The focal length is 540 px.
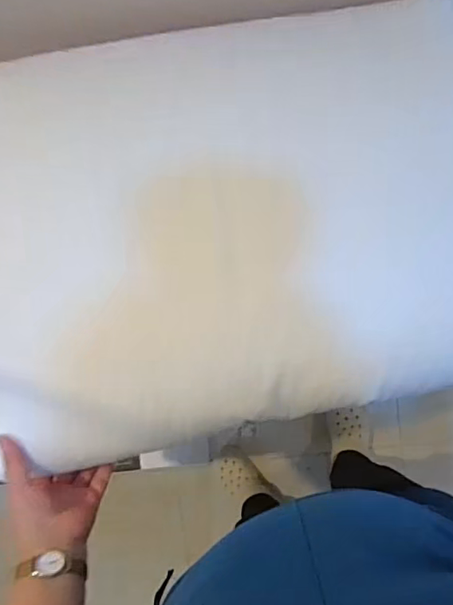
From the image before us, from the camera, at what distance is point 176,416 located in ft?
1.767

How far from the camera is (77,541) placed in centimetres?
52.4

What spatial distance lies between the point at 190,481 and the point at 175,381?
97.6cm

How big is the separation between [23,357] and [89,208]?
15.9 cm

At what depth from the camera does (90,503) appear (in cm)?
58.3

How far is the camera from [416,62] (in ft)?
1.906

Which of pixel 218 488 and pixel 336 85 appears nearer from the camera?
pixel 336 85

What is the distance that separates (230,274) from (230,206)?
62 mm

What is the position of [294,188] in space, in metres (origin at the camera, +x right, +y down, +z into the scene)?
(0.069, -0.102, 0.540)

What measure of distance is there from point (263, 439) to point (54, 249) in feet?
3.202

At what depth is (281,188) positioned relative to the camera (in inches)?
21.08

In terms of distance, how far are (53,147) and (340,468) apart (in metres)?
0.991

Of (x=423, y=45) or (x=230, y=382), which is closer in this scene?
(x=230, y=382)

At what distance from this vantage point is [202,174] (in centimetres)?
53.5

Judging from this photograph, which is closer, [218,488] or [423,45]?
[423,45]

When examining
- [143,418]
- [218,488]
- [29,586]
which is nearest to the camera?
[29,586]

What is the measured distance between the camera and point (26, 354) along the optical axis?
56.1cm

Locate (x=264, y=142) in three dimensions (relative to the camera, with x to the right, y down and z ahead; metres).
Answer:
(0.041, -0.142, 0.542)

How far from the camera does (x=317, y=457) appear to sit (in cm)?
139.4

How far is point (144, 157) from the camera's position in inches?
21.48

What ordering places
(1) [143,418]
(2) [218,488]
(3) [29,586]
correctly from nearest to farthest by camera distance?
(3) [29,586] < (1) [143,418] < (2) [218,488]

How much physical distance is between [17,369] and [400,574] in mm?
441

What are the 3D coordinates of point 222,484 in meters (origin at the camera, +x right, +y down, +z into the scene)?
(-0.006, 0.480, 1.347)
